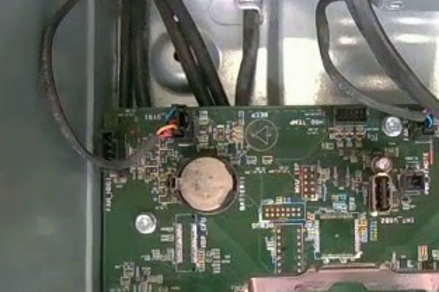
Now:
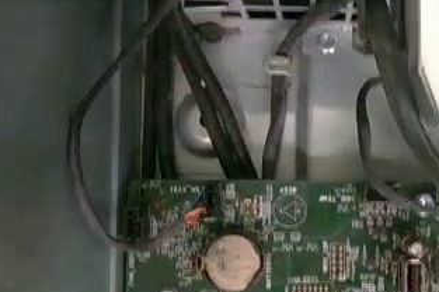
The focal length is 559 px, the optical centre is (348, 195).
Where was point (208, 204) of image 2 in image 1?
[180, 122]
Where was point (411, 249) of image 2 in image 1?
[379, 164]
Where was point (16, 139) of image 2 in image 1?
out of view
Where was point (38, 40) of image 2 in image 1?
out of view
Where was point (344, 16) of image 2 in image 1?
out of view
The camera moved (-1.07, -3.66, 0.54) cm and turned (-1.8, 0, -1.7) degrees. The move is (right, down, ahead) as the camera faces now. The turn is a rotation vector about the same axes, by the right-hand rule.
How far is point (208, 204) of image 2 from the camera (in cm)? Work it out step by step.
In image 1: (180, 122)
Lens distortion: small
Without the rotation = (180, 122) rotated by (1.8, 0, 1.7) degrees = (182, 99)
Disparity in y = 99 - 204 = -105 px
Pixels from centre = 99 - 195 = -96 px
Depth = (focal length × move down - pixels from centre × move ahead) / disparity = (559 × (-3.66) - (-96) × 0.54) / (-105) = (-2045.94 - (-51.84)) / (-105) = -1994.1 / (-105) = 19.0 cm
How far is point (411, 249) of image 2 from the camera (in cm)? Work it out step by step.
In image 1: (379, 164)
Lens distortion: small
Without the rotation = (379, 164) rotated by (1.8, 0, 1.7) degrees = (380, 147)
Disparity in y = 147 - 249 = -102 px
Pixels from centre = 147 - 195 = -48 px
Depth = (focal length × move down - pixels from centre × move ahead) / disparity = (559 × (-3.66) - (-48) × 0.54) / (-102) = (-2045.94 - (-25.92)) / (-102) = -2020.02 / (-102) = 19.8 cm
